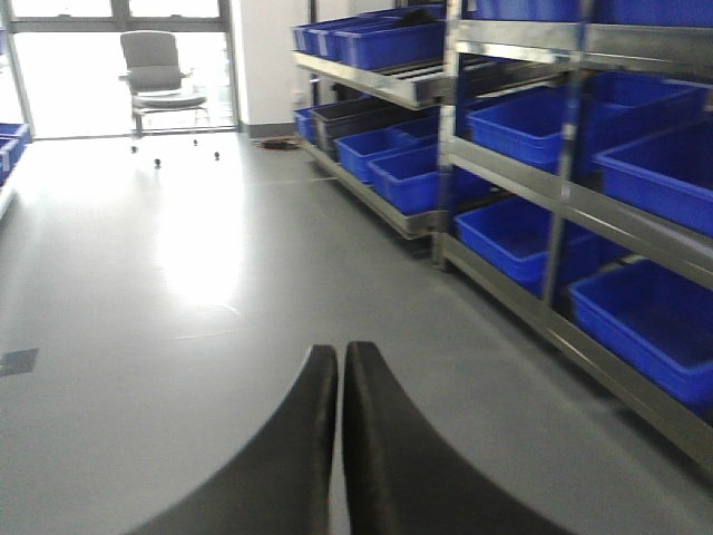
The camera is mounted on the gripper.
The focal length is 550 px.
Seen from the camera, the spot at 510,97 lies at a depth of 2.150 m.
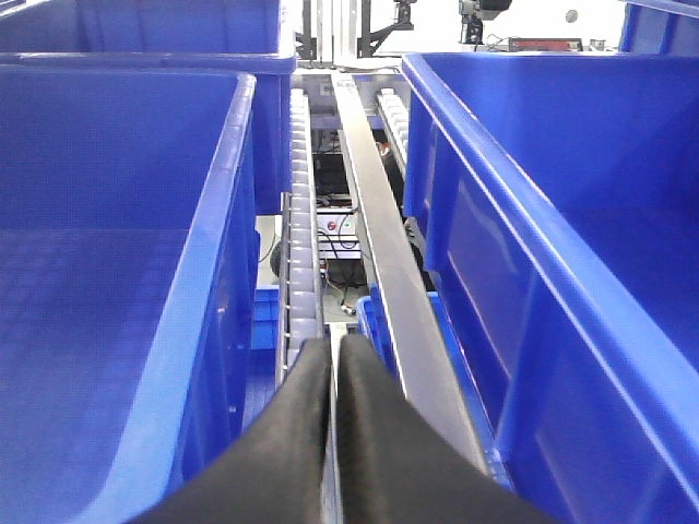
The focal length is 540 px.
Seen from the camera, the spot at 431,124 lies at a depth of 0.458 m.
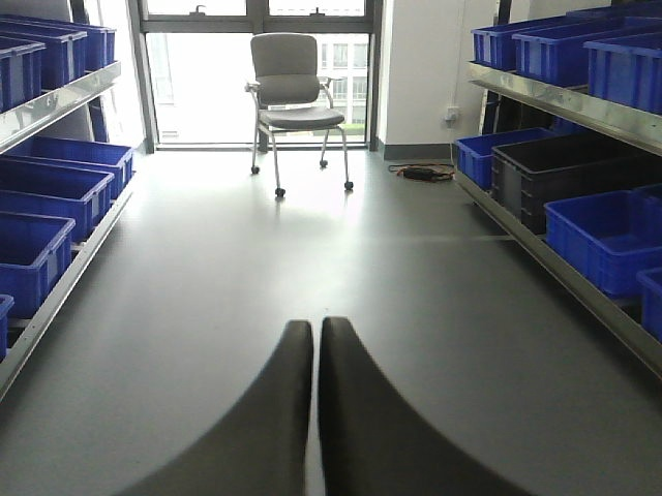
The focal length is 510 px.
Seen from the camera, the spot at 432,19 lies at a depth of 3.295 m.
